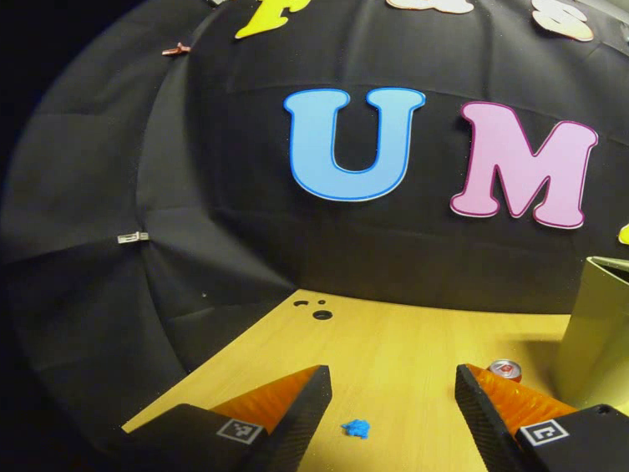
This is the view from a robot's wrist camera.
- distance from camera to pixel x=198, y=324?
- About 74.9 centimetres
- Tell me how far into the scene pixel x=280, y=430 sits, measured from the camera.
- About 7.9 centimetres
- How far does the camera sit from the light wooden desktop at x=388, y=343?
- About 51.6 centimetres
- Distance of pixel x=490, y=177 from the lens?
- About 49.1 centimetres
